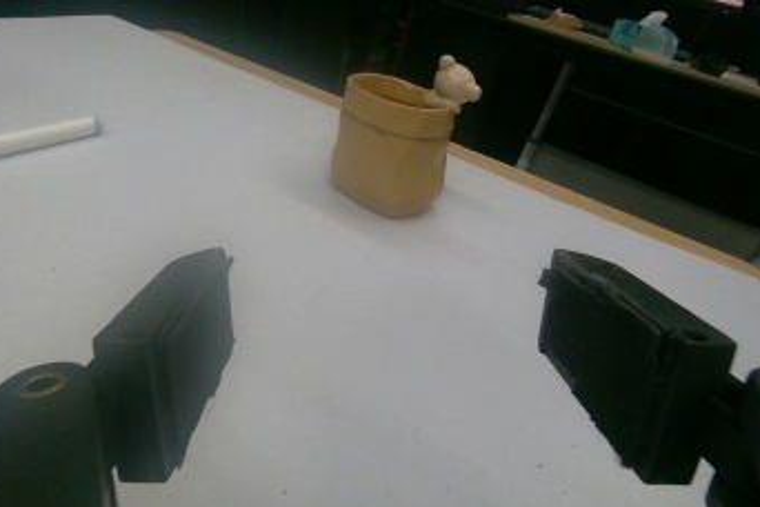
(1) How wide does the hand have to open to take the cup, in cm?
Solution: 7.5 cm
(2) Work out how far the cup is from the camera's viewpoint. I need it in cm.
Solution: 31.3 cm
